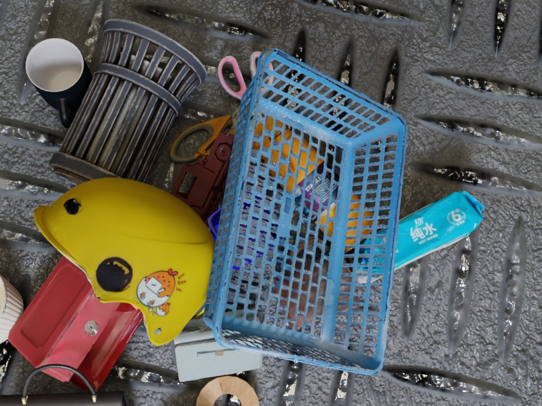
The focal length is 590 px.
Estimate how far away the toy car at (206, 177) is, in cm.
87.8
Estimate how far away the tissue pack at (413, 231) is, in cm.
87.6
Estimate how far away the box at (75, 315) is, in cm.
81.9
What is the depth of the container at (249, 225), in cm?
86.5
